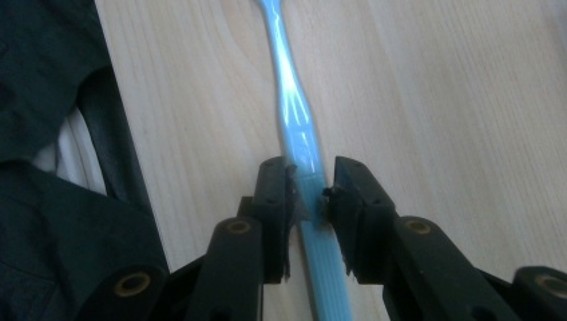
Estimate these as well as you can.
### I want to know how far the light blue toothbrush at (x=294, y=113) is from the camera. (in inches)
4.7 in

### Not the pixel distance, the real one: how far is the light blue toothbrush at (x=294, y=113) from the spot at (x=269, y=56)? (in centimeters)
2.6 cm

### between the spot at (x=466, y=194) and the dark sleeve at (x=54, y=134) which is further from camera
The dark sleeve at (x=54, y=134)

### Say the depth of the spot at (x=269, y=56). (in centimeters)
12.1 cm

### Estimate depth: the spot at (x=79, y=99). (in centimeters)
19.8 cm

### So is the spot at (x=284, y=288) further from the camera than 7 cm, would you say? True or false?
True

